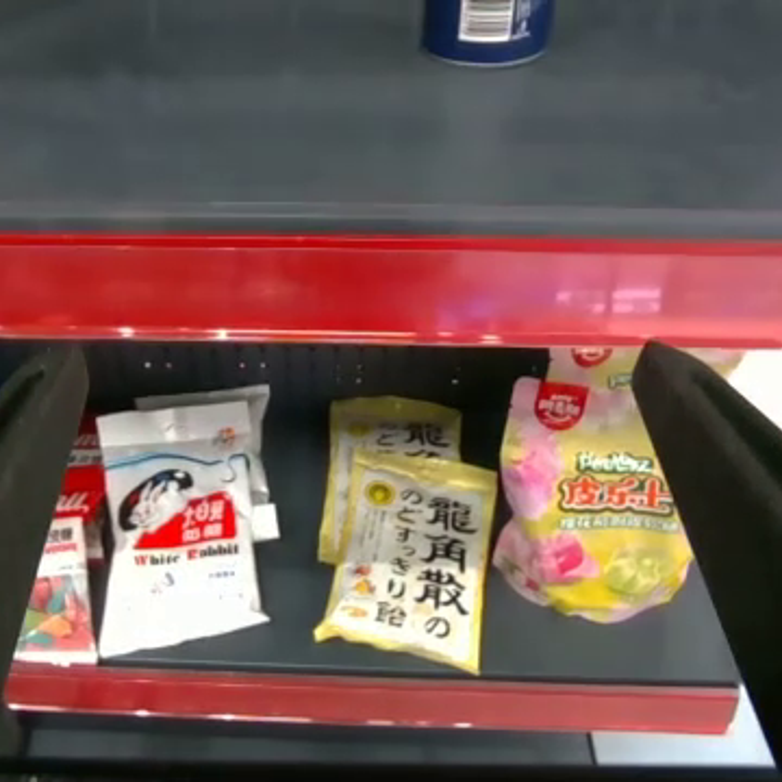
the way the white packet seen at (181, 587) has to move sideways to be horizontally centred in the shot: right.
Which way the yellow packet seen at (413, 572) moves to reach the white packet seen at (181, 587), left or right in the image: left.
